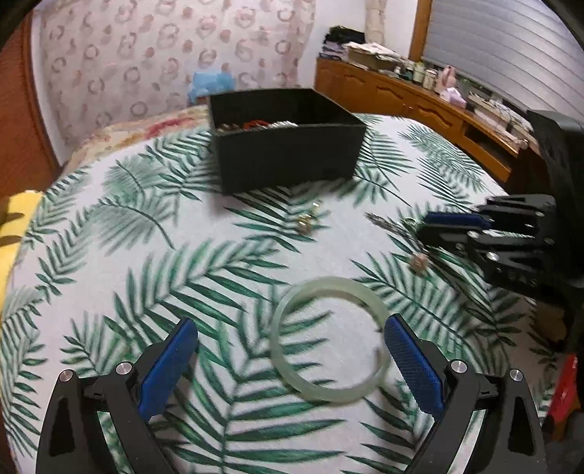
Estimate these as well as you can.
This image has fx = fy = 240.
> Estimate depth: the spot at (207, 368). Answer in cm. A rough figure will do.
Roughly 10 centimeters from the viewpoint.
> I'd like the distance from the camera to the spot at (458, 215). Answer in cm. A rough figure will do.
16 centimeters or so.
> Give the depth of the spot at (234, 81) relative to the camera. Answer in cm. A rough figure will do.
Maybe 166 centimeters.
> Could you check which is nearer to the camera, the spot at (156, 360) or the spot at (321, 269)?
Looks like the spot at (156, 360).
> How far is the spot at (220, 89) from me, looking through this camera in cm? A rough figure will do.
The depth is 157 centimeters.
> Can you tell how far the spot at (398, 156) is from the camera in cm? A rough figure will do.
The depth is 27 centimeters.
